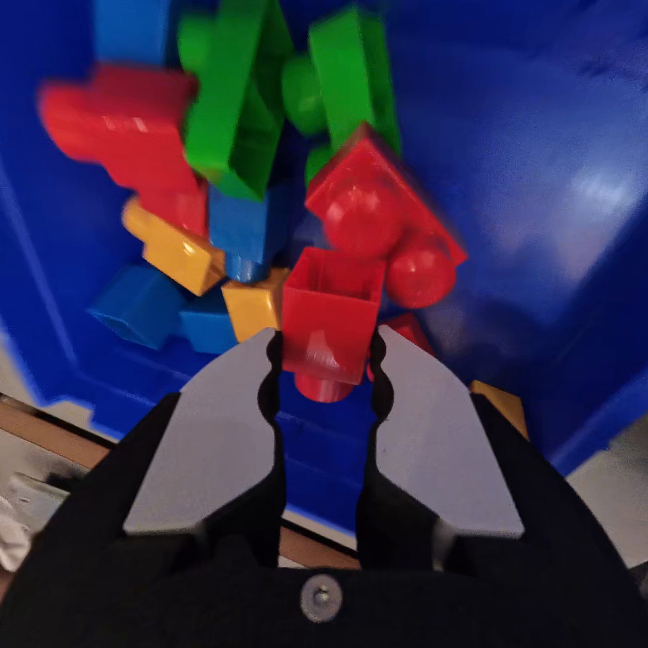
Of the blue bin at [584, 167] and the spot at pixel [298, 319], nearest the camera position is the spot at pixel [298, 319].
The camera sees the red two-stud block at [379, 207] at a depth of 12 cm.
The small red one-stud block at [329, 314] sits 12 cm from the camera.
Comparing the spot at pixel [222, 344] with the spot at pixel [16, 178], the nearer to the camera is the spot at pixel [16, 178].
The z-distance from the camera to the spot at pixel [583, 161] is 15 cm.
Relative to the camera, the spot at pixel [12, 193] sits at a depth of 15 cm.
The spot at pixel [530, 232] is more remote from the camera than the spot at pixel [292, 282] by 5 cm.
